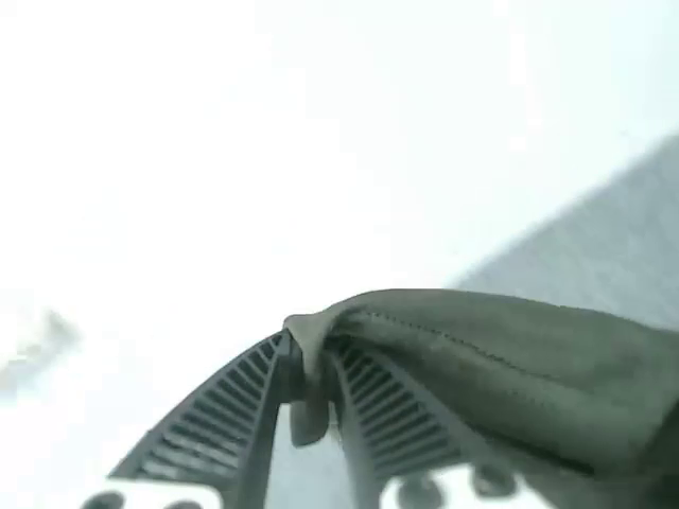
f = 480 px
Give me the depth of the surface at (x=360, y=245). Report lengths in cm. 55.6 centimeters
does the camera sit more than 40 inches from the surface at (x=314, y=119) nope
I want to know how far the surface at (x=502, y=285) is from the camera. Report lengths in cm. 53.3 centimeters
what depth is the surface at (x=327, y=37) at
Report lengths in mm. 514 millimeters
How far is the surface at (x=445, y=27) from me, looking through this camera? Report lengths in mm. 520 millimeters
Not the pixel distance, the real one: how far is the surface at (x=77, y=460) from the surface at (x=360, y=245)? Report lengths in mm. 409 millimeters
